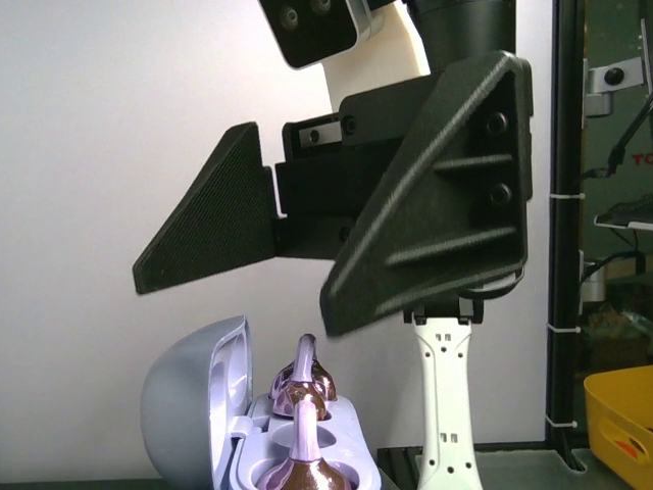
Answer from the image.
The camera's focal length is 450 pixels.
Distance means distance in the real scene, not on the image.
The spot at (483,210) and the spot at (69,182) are 72.1 cm apart.
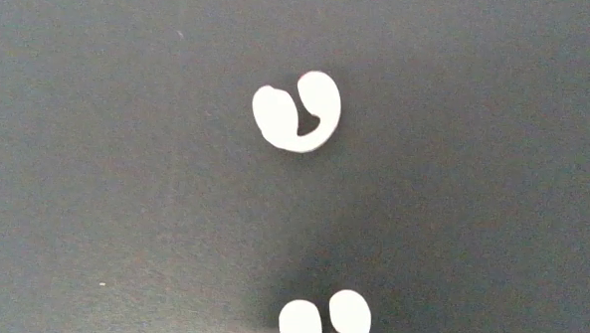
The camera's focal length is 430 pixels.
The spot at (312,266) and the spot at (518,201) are 6.8 cm apart.
